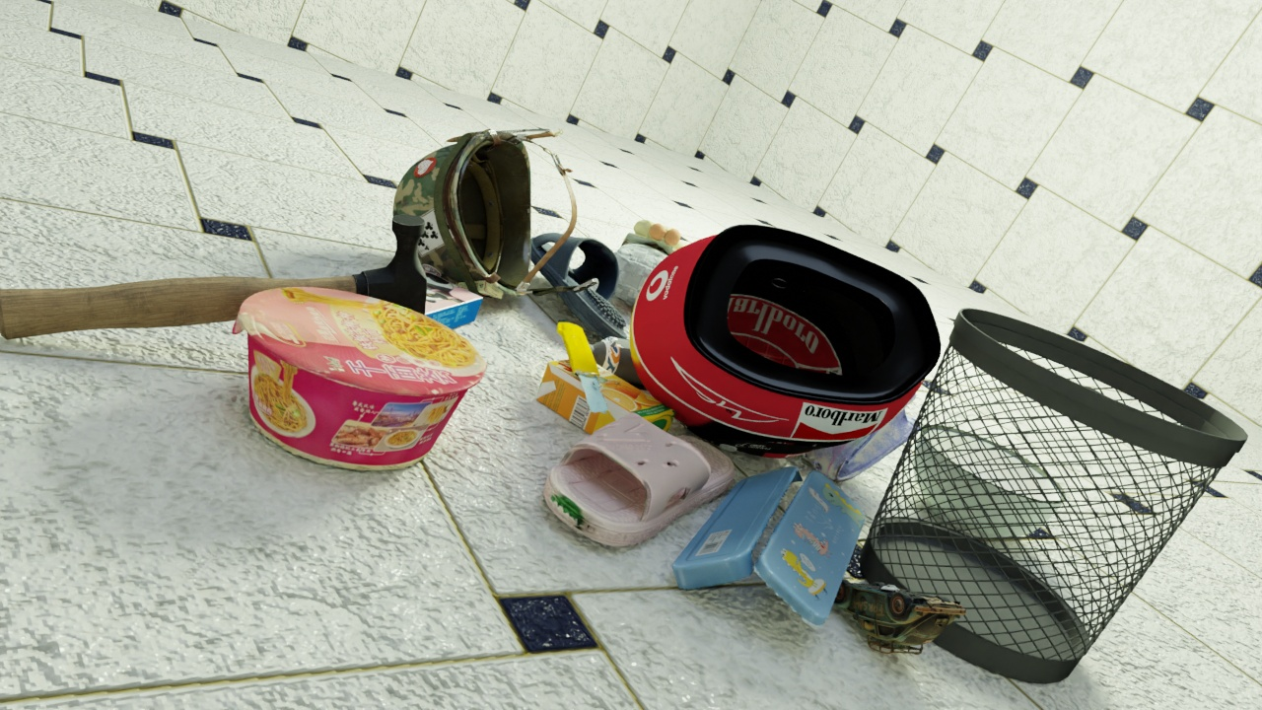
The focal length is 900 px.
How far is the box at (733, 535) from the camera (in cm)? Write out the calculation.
Endpoints: (674, 561), (833, 604)
Actual size ≈ 12.8 cm
Size in the image = √((833 - 674)² + (604 - 561)²) = 165 px
Distance from the camera = focal length · actual size / size in the image = 900 · 12.8 / 165 = 69.8 cm
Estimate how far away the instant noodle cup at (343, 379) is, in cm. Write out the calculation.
Endpoints: (247, 375), (483, 375)
Actual size ≈ 17.7 cm
Size in the image = 483 - 247 = 236 px
Distance from the camera = focal length · actual size / size in the image = 900 · 17.7 / 236 = 67.5 cm
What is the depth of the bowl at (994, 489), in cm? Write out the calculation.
Endpoints: (912, 456), (1061, 501)
Actual size ≈ 16.3 cm
Size in the image = √((1061 - 912)² + (501 - 456)²) = 156 px
Distance from the camera = focal length · actual size / size in the image = 900 · 16.3 / 156 = 94.0 cm
